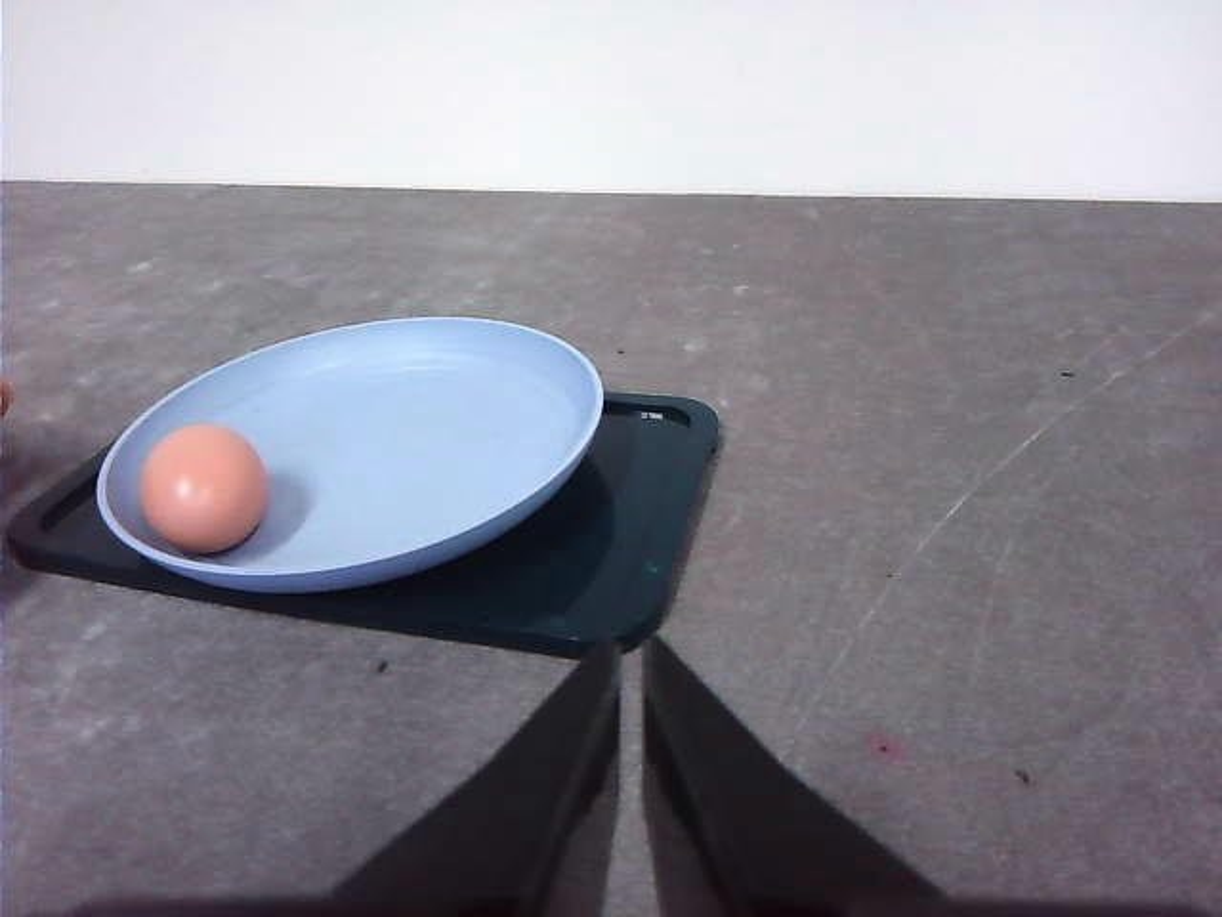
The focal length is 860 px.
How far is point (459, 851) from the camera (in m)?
0.071
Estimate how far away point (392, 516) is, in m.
0.340
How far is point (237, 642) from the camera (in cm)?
29.7
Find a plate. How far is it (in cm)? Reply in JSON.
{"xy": [409, 438], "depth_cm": 38.5}
